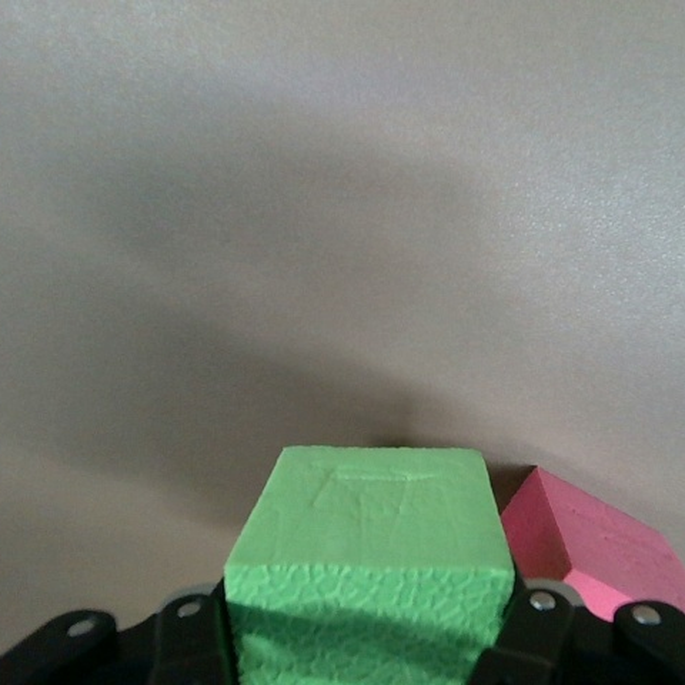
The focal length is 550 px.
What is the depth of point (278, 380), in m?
0.204
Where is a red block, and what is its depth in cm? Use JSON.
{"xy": [572, 538], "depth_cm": 17.3}
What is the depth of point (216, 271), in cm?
19.5
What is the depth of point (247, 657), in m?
0.122
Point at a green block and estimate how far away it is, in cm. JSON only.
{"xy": [370, 570], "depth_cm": 11.8}
